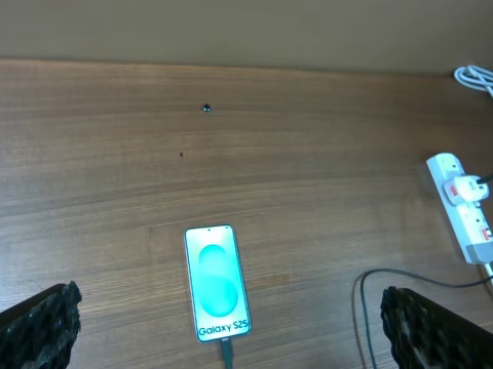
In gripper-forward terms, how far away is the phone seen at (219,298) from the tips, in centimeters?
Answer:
About 25.2 centimetres
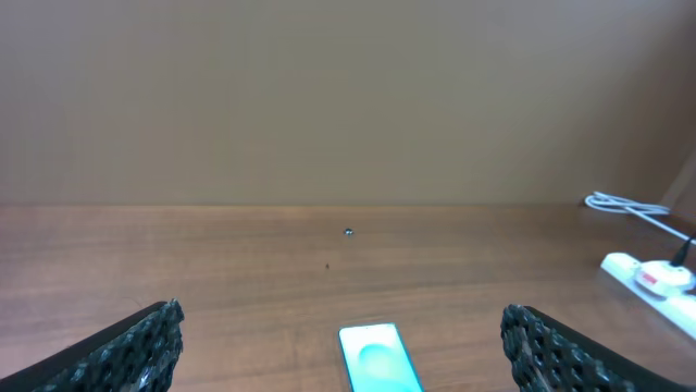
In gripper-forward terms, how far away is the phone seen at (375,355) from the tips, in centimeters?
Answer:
About 18.8 centimetres
